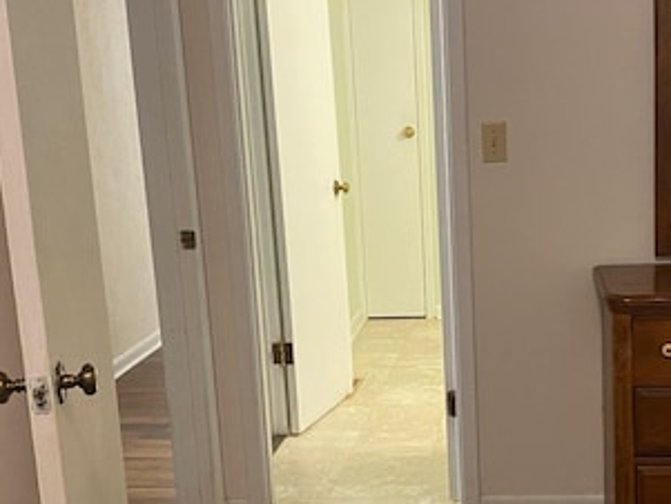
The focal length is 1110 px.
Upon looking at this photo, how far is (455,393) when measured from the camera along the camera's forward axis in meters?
3.32

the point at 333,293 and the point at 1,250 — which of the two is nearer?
the point at 1,250

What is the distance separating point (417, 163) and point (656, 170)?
301 cm

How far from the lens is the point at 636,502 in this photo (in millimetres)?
2783

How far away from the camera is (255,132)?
12.8 ft

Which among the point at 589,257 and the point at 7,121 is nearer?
the point at 7,121

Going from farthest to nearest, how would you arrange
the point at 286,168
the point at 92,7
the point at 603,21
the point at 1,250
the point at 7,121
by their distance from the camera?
the point at 92,7 > the point at 286,168 > the point at 603,21 > the point at 1,250 > the point at 7,121

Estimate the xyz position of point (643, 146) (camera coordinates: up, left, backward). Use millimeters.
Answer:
(300, -869, -3097)

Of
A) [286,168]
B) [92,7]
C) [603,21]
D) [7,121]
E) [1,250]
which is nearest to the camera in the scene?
[7,121]

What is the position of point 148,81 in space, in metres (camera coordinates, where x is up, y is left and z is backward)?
(0.47, 0.52, -3.20)

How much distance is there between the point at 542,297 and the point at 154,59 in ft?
4.24

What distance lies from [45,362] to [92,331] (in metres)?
0.56

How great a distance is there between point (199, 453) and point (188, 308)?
0.44 metres

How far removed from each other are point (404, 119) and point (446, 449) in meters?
2.61

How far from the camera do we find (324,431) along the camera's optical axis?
14.0 feet

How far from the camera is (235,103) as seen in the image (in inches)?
128

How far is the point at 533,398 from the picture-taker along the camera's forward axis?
326 centimetres

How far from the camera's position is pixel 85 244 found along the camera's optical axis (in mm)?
2165

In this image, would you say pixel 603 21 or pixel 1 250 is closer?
pixel 1 250

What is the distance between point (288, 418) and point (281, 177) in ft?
3.06

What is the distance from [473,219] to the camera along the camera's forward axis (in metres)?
3.20

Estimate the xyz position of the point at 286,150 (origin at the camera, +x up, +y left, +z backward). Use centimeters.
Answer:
(36, 17, -407)

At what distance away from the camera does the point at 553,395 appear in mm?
3244
